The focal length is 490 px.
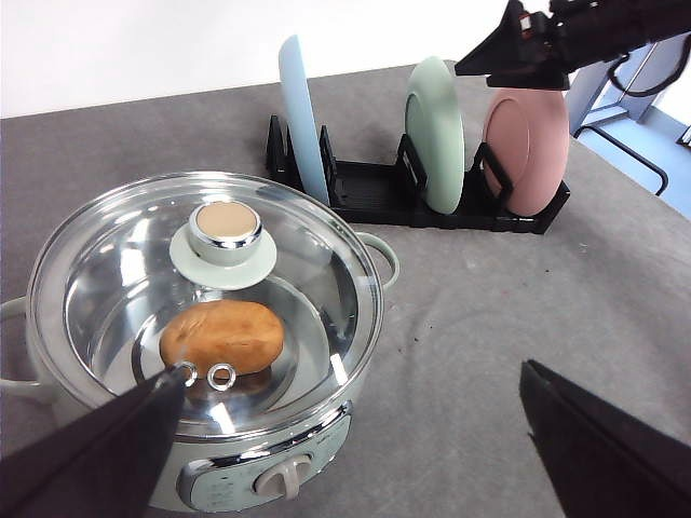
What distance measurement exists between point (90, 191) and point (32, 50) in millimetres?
203

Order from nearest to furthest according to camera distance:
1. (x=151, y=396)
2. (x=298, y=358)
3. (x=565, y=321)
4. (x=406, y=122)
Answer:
1. (x=151, y=396)
2. (x=298, y=358)
3. (x=565, y=321)
4. (x=406, y=122)

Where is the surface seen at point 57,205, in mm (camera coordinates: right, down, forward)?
(-341, -59, 557)

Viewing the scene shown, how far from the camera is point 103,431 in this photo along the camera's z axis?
0.298 feet

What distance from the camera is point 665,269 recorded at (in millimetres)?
749

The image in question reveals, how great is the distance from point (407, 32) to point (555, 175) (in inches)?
22.21

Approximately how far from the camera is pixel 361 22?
36.13 inches

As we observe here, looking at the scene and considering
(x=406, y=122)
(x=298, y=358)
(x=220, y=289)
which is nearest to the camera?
(x=220, y=289)

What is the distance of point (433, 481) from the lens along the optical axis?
1.427 feet

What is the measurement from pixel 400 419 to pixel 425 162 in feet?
1.073

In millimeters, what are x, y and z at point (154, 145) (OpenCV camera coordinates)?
(-280, -155, 674)

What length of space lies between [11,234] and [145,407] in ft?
1.729

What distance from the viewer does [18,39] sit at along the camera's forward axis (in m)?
0.592

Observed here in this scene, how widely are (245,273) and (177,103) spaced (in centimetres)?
54.0

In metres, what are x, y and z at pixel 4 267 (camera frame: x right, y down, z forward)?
(-0.352, 0.009, 0.488)

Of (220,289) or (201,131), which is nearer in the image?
(220,289)

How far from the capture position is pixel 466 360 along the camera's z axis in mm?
536

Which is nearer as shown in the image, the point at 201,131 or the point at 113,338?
the point at 113,338

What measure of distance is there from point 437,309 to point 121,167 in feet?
1.423

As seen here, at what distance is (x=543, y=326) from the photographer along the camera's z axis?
1.974ft

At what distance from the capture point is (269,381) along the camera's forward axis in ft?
1.412

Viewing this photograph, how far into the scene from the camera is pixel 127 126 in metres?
0.687

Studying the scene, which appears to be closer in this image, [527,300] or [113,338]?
[113,338]
